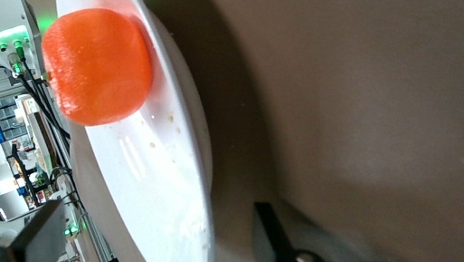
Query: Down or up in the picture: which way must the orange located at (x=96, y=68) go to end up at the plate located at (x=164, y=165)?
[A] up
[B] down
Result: B
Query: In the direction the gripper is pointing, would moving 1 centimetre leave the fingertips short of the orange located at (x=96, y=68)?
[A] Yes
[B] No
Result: A
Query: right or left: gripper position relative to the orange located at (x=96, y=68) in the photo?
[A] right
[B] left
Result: A
